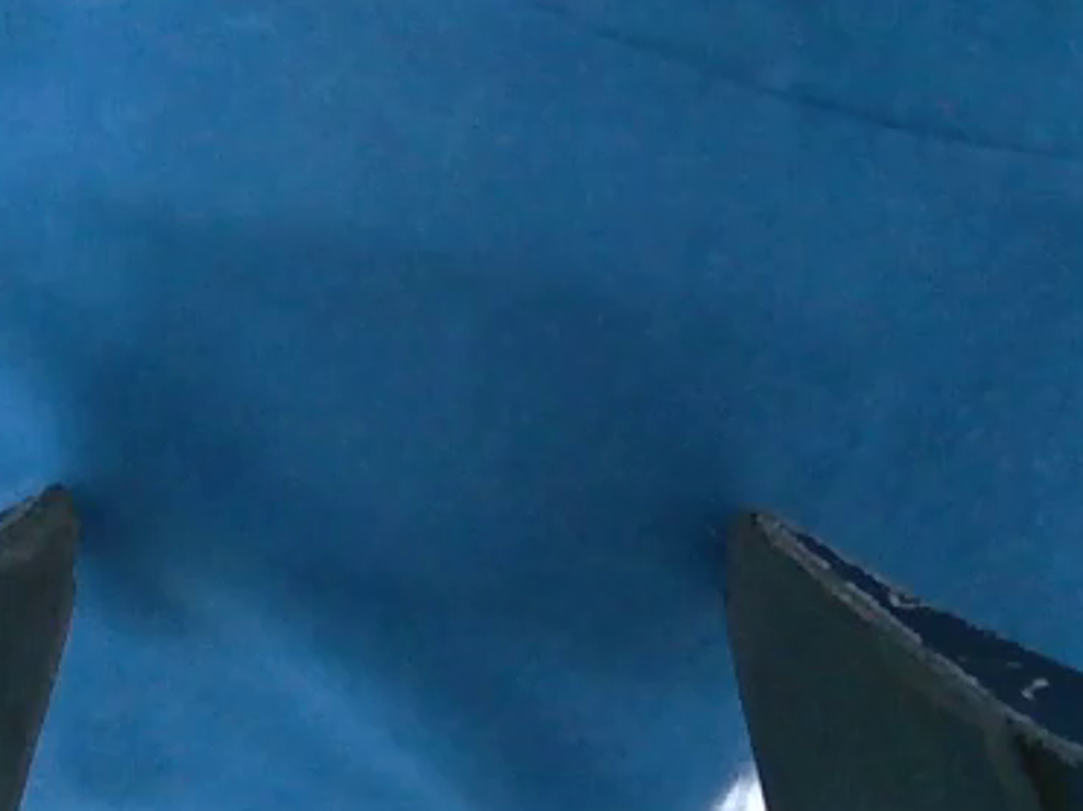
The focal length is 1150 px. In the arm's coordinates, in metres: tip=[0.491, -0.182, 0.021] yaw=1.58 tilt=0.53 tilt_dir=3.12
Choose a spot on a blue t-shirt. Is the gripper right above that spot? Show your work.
Blue t-shirt: pixel (430, 144)
Where the gripper would land: (397, 519)
Error right in the image ≈ 0.004 m
Error up in the image ≈ 0.050 m
Image right, in the arm's axes = (cos(yaw), sin(yaw)) = (cos(1.58), sin(1.58)) = (-0.009, 1.000)
Image up, in the arm's axes = (-sin(yaw), cos(yaw)) = (-1.000, -0.009)
Move = error right * image right + error up * image up = 0.004 * (-0.009, 1.000) + 0.050 * (-1.000, -0.009) = (-0.050, 0.004) m
Target = tip + move = (0.491, -0.182) + (-0.050, 0.004) = (0.441, -0.178) m
Distance to move = sqrt((-0.050)^2 + 0.004^2) = 0.050 m
Lined up (within 0.02 m)? 0.050 >= 0.02, so no
